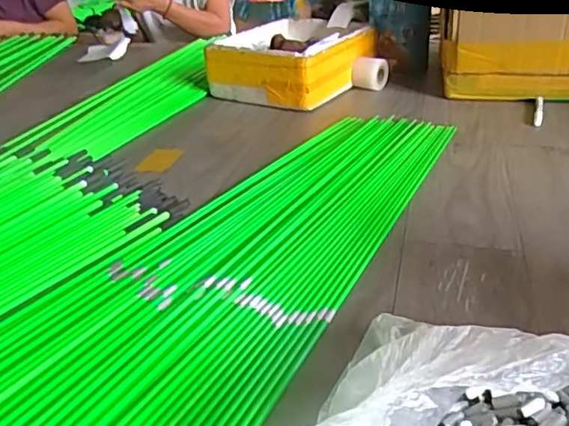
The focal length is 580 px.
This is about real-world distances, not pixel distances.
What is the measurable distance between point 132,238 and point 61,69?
3.002ft

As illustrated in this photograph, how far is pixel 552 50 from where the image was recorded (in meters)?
0.92

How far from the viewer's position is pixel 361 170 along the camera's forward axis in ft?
2.49

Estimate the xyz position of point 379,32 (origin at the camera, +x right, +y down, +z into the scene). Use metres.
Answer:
(0.186, -0.352, 1.127)

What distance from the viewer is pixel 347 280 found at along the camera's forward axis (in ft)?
1.84

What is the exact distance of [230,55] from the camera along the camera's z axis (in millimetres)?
1008

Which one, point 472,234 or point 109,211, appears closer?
point 472,234

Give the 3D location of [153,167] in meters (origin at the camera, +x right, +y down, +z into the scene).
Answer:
(-0.184, -0.065, 0.812)

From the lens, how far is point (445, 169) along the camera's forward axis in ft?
2.51

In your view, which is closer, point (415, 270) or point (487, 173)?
point (415, 270)

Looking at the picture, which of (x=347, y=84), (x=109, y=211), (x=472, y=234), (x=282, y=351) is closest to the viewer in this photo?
(x=282, y=351)

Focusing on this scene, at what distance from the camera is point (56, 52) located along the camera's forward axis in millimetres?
1523

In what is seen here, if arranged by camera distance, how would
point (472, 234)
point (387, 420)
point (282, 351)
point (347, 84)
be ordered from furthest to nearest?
point (347, 84)
point (472, 234)
point (282, 351)
point (387, 420)

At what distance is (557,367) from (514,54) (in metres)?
0.75

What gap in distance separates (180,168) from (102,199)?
0.426 feet

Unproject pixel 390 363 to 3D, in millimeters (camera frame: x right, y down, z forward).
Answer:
(64, 91, 350)

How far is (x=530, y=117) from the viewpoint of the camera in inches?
35.65

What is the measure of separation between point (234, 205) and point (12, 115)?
26.79 inches

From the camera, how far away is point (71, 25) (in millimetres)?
1994

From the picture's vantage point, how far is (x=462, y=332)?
390mm

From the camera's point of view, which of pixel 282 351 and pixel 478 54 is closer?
pixel 282 351

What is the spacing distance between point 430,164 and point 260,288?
0.35 m

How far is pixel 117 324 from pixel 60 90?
930mm
